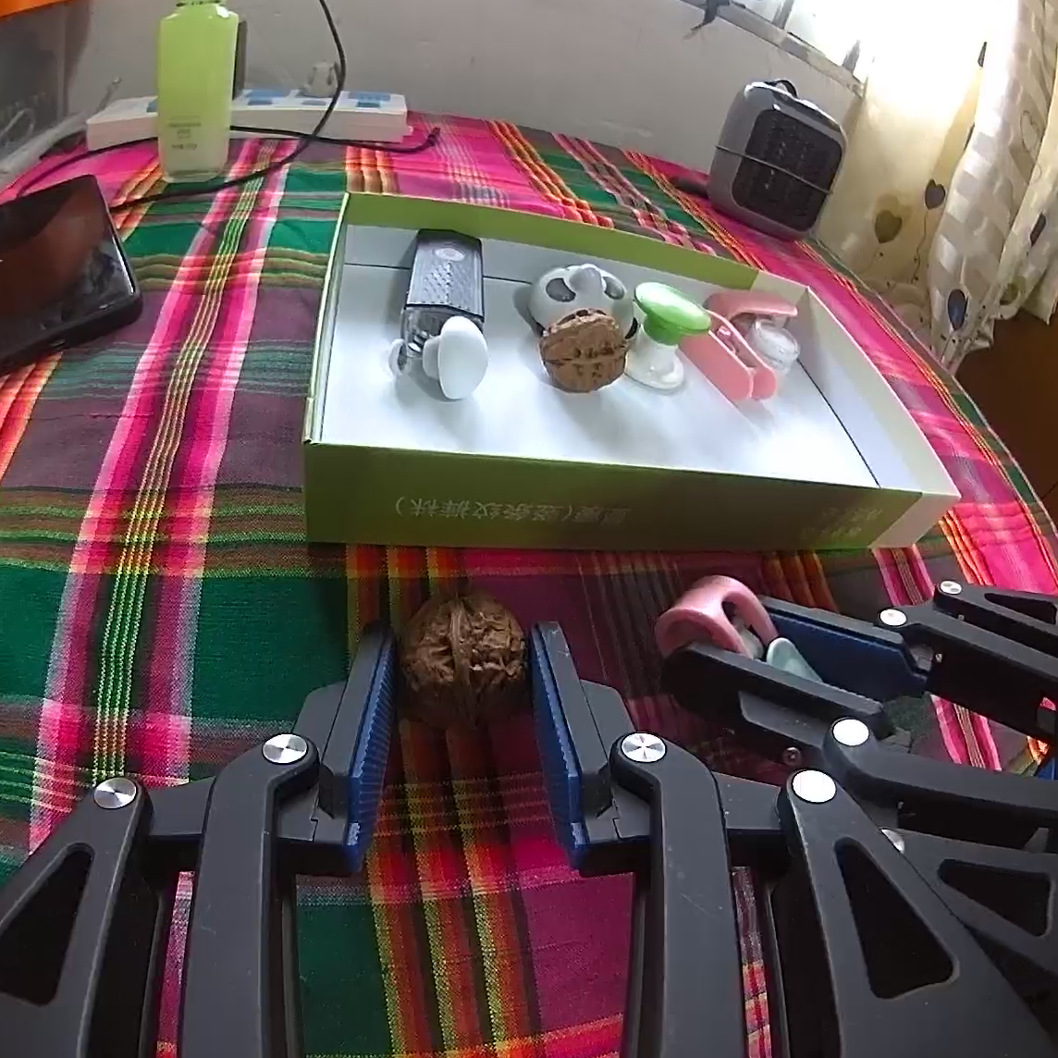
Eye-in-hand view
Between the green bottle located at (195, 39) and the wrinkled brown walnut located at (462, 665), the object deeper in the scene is the green bottle.
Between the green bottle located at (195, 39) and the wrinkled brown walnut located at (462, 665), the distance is 33.3 centimeters.
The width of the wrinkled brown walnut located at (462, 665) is 2.5 centimeters.
